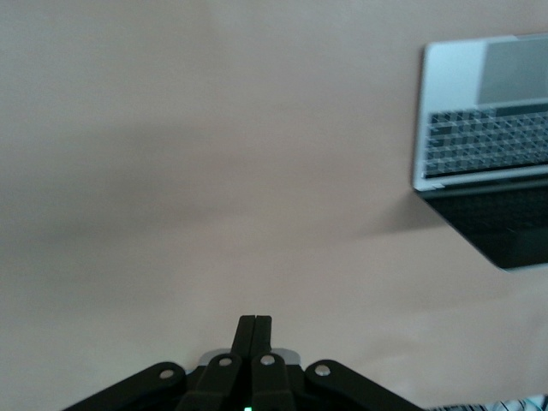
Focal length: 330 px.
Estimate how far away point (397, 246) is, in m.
0.573
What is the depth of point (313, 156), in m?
0.490
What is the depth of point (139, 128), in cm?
44.7
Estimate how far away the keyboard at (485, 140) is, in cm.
53.3
